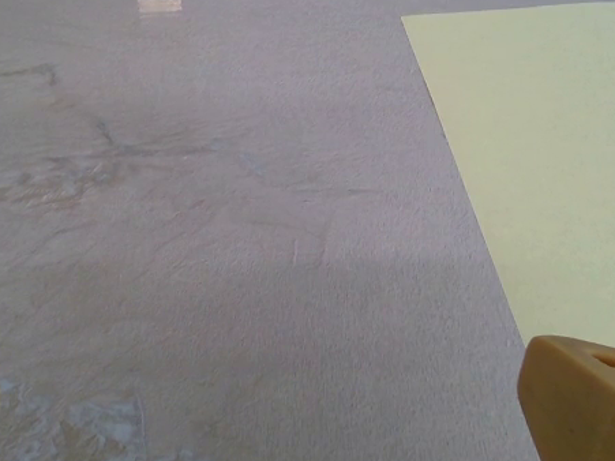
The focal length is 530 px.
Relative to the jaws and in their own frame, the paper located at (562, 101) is 129 millimeters to the right, 1 millimeter up and 141 millimeters forward.
